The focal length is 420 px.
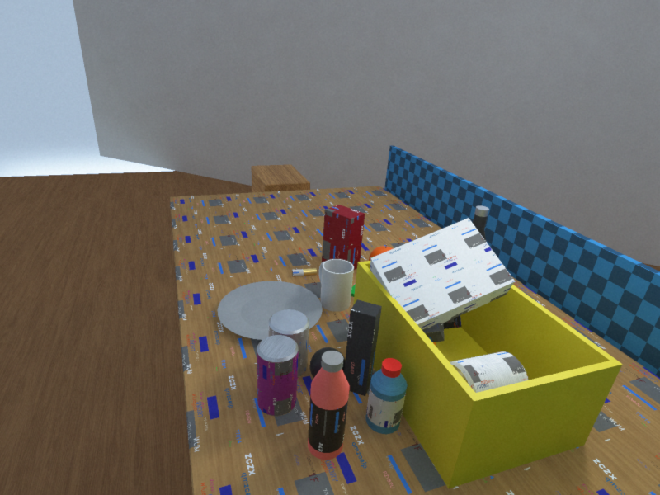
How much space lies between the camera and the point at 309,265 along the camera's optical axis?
1175 mm

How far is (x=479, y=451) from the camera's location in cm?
58.1

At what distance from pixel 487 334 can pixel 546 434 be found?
262 mm

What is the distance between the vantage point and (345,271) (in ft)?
3.291

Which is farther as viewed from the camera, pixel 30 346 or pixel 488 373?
pixel 30 346

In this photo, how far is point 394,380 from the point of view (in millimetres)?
643

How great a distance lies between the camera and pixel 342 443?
0.636 metres

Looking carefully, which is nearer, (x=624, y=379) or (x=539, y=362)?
(x=539, y=362)

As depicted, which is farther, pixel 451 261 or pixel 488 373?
pixel 451 261

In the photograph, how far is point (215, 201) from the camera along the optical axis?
5.190 feet

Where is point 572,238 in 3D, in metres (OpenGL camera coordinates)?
(0.602, 0.021, -1.034)

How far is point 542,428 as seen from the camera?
0.611 m

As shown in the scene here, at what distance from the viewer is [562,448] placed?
2.165ft

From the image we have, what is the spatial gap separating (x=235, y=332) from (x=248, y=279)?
0.803 ft

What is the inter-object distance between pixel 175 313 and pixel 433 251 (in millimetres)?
2007

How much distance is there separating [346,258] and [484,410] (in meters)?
0.629

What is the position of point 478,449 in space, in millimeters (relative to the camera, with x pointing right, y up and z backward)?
(205, -279, -577)
